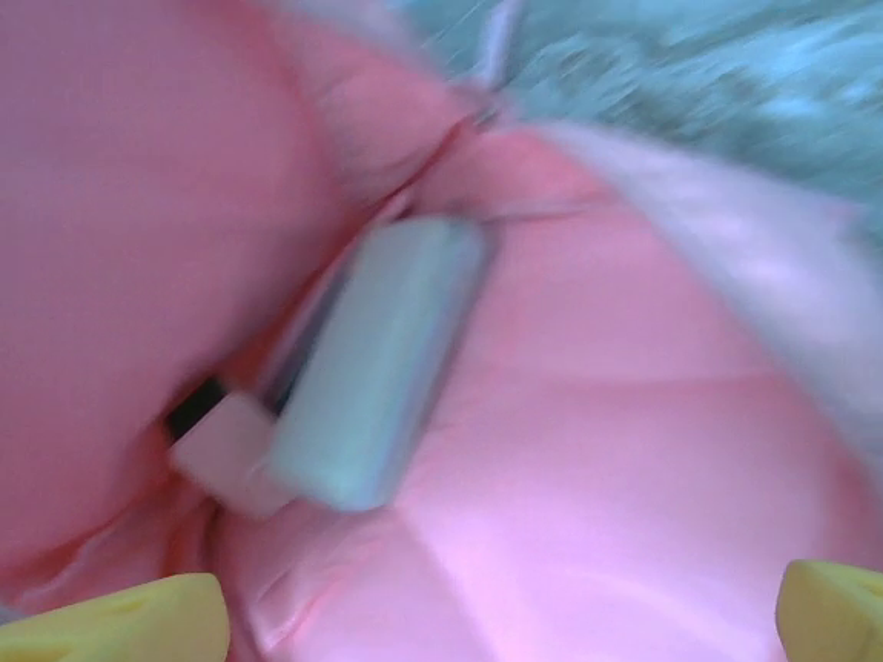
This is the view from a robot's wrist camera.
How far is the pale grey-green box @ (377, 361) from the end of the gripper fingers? 224 millimeters
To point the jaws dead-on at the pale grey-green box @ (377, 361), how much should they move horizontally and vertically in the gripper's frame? left by 60 millimeters, down by 55 millimeters
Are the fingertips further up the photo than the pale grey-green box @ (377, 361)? no
